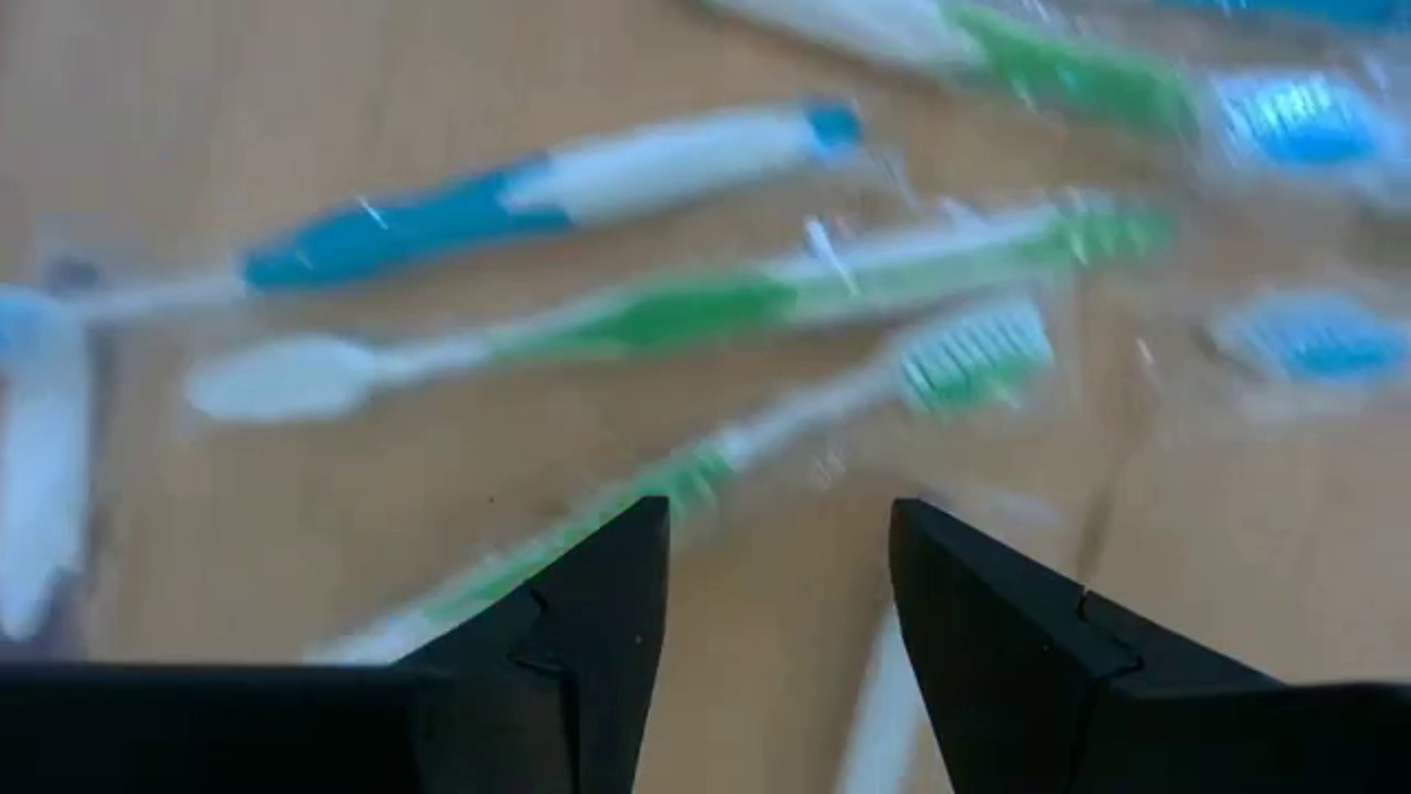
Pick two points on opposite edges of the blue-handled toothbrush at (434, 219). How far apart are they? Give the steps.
True size ≈ 14.9 cm
Endpoints: (89, 298), (861, 122)
Size in pixels = √((861 - 89)² + (298 - 122)²) = 792 px
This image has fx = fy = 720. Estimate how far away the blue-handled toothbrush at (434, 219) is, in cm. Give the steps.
Depth = focal length × true size / size in pixels = 720 × 14.9 / 792 = 13.5 cm
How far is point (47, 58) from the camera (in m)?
0.141
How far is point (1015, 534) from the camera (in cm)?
14.2
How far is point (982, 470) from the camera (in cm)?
14.2
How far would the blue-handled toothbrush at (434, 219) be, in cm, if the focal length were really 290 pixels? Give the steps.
Depth = focal length × true size / size in pixels = 290 × 14.9 / 792 = 5.5 cm
